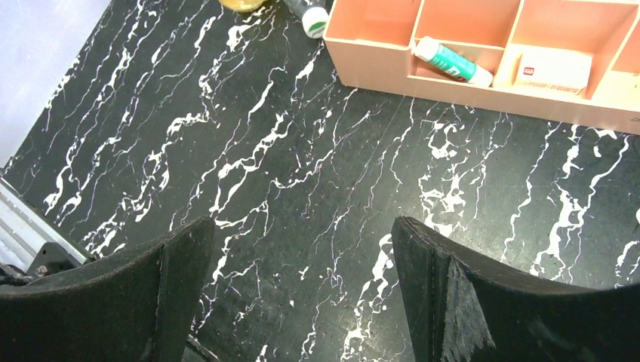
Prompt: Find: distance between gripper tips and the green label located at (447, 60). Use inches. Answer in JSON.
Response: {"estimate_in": 9.5}

